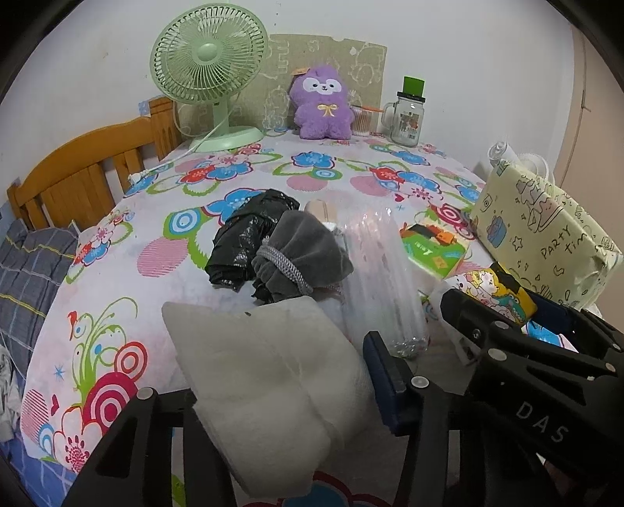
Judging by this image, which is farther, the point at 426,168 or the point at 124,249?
the point at 426,168

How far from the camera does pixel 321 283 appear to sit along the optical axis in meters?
0.139

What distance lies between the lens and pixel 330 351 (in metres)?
0.093

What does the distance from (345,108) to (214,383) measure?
58.0 centimetres

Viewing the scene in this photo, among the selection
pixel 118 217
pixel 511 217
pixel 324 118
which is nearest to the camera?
pixel 511 217

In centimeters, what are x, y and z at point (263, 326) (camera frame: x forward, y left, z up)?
(8.6, 1.9, -2.0)

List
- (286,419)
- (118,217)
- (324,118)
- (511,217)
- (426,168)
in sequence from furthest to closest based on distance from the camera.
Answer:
(324,118)
(426,168)
(118,217)
(511,217)
(286,419)

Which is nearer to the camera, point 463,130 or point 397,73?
point 397,73

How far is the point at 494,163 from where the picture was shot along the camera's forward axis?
0.578 metres

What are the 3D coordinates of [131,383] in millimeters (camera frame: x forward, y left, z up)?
(108, 117, -71)

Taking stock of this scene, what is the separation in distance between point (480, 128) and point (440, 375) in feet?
3.013

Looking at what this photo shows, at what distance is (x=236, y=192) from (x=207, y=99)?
0.245 metres

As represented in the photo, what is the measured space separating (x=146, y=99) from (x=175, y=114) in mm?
124

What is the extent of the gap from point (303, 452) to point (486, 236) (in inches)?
10.71

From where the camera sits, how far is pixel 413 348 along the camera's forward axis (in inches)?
5.04

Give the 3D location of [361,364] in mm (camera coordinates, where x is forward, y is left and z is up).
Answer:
(98, -20, -40)

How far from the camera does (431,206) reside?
0.926 feet

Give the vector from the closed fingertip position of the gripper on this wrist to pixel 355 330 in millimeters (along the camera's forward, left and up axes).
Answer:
(11, -25, 0)

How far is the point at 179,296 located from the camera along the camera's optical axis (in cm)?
16.2

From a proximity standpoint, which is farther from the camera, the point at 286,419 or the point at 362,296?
the point at 362,296

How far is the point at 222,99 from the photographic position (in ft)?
1.126

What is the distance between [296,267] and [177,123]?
643mm

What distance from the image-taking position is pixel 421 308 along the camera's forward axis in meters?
0.127

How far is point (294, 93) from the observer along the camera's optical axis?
0.447 metres

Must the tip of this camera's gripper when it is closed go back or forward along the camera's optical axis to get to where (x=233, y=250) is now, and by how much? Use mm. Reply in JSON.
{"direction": "forward", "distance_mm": 31}

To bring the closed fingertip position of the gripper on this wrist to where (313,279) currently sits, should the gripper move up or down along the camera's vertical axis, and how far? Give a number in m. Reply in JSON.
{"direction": "up", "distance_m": 0.031}

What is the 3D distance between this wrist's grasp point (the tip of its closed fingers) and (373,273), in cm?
5.3
